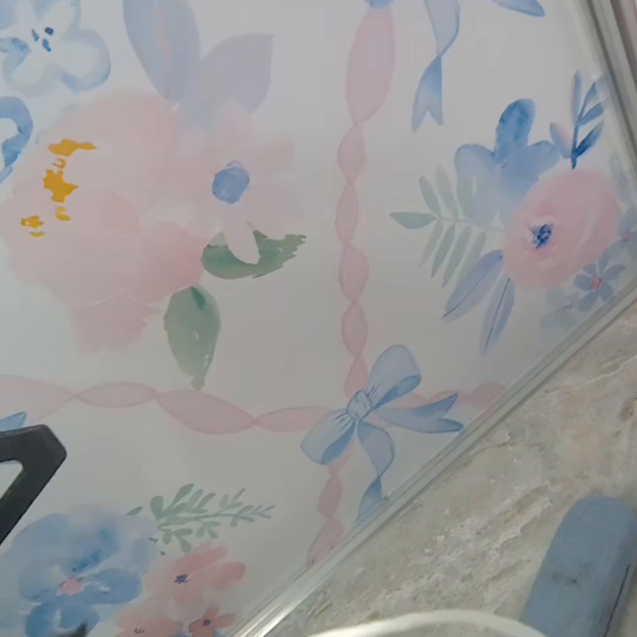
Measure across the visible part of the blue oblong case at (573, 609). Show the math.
Actual size ~ 6.0 cm
Edges: (528, 593), (612, 623)
Size in the image = sqrt((612 - 528)**2 + (623 - 593)**2) = 89 px
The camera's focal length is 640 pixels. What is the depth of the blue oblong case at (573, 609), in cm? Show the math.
Depth = focal length * actual size / size in the image = 640 * 6.0 / 89 = 43.1 cm
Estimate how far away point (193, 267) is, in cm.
52.2
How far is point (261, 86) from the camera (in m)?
0.495
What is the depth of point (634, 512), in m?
0.516
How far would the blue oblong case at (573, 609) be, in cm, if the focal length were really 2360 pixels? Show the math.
Depth = focal length * actual size / size in the image = 2360 * 6.0 / 89 = 159.1 cm
